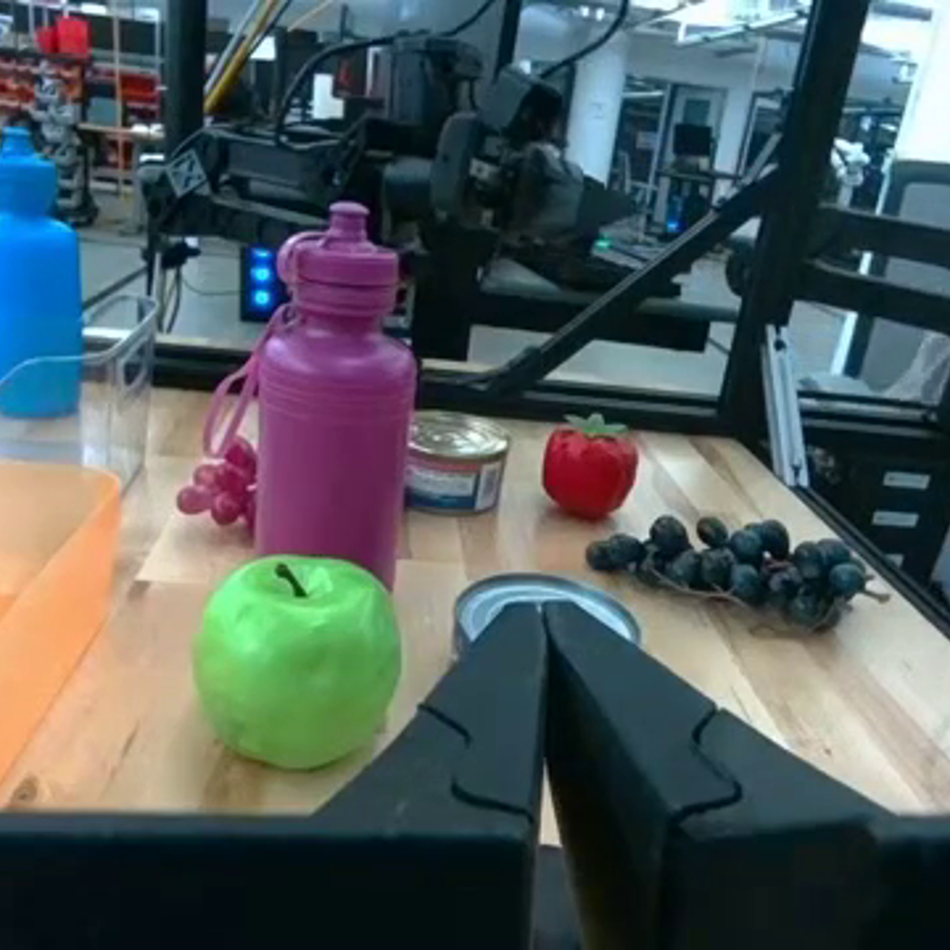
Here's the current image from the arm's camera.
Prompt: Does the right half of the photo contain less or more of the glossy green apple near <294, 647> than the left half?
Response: less

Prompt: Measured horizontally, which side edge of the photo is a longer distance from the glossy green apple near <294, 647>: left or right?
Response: right

